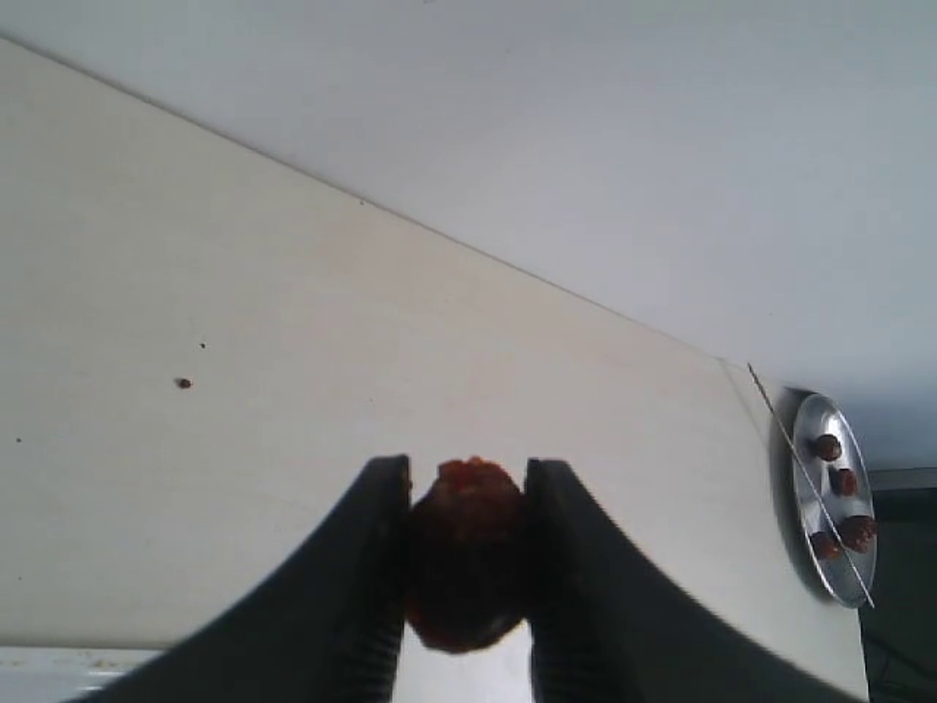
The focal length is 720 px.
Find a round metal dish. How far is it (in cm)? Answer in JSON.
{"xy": [817, 416], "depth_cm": 74.5}
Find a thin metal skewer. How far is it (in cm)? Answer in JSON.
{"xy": [756, 380], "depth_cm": 68.3}
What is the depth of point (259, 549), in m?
0.29
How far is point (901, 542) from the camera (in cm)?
253.2
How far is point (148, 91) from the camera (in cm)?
29.8
